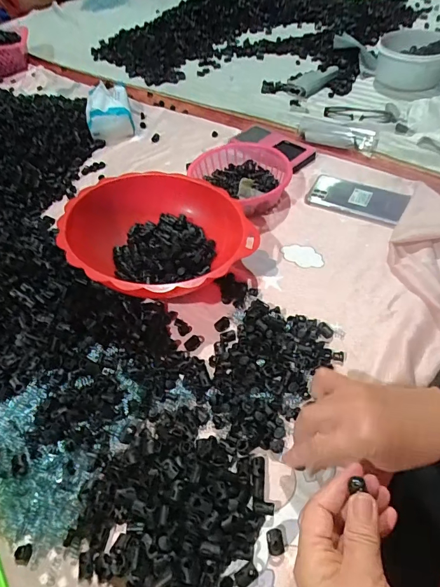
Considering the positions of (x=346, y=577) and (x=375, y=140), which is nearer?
(x=346, y=577)

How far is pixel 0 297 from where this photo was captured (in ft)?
1.656

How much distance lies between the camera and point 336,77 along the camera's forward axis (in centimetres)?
93.0

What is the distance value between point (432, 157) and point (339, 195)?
0.745 ft

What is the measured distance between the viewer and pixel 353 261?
0.547 m

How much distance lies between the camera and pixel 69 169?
0.759 meters

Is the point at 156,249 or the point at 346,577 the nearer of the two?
the point at 346,577

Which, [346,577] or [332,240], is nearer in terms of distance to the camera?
[346,577]

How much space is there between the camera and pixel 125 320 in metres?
0.493

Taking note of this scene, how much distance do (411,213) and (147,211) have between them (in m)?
0.390

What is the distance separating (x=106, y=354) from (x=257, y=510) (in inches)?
8.94

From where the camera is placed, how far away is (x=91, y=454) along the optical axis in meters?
0.394

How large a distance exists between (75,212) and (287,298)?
0.986 feet

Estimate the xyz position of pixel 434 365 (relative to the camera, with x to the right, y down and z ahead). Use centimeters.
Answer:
(24.2, 8.1, 43.9)

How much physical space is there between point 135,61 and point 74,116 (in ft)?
1.368

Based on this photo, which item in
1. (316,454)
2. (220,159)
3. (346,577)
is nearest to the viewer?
(346,577)

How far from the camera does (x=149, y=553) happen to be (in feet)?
1.084

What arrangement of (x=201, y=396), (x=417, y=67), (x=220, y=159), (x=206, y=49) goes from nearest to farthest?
(x=201, y=396) < (x=220, y=159) < (x=417, y=67) < (x=206, y=49)

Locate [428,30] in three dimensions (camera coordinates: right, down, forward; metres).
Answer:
(0.634, -0.796, 1.181)

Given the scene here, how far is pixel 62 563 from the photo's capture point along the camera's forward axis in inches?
13.64

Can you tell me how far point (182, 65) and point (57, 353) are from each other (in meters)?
0.938

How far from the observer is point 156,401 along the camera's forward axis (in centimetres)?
42.4

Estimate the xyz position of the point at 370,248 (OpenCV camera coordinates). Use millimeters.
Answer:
(219, -65, 565)
